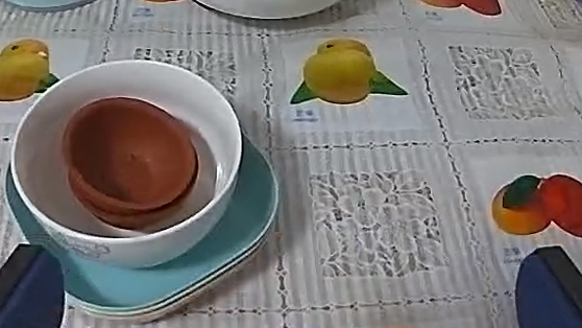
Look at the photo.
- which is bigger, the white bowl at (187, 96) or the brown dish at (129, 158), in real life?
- the white bowl
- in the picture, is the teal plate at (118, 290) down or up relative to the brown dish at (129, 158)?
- down
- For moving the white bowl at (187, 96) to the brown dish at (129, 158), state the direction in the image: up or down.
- down
